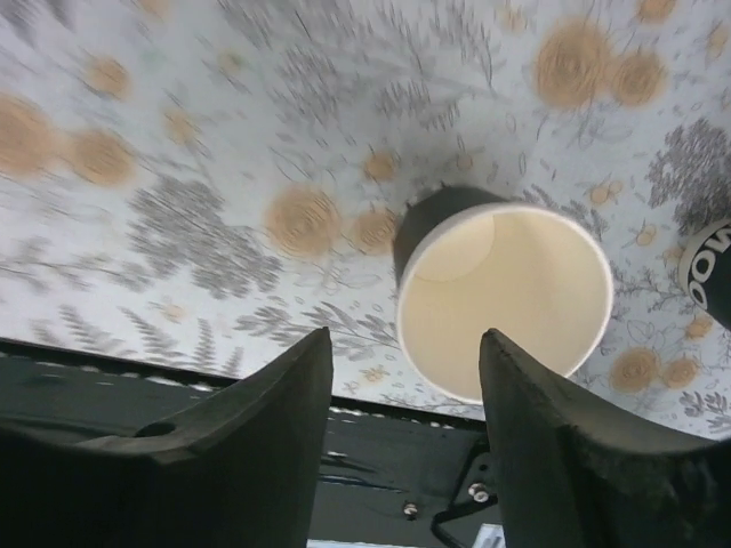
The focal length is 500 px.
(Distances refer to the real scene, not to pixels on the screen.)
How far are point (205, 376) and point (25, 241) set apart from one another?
0.395ft

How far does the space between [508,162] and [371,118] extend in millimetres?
83

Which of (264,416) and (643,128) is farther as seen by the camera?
(643,128)

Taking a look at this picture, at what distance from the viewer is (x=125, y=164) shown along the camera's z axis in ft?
0.864

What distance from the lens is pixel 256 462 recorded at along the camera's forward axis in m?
0.075

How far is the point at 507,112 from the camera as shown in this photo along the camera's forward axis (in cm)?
26.9

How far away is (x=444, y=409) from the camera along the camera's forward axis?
0.342 metres

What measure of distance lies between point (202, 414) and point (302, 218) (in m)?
0.203

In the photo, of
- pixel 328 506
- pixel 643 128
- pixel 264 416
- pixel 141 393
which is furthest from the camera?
pixel 328 506

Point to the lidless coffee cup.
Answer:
(504, 303)

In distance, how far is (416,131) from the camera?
0.269 m

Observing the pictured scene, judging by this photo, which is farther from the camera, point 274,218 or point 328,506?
point 328,506

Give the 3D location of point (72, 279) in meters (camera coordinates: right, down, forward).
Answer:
(-0.160, 0.003, 0.284)

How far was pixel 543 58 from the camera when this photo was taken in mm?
260

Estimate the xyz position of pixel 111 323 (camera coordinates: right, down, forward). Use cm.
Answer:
(-14.5, 2.9, 29.6)

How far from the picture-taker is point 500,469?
0.110m

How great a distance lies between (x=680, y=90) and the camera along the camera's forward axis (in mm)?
272

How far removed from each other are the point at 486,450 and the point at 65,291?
286 millimetres
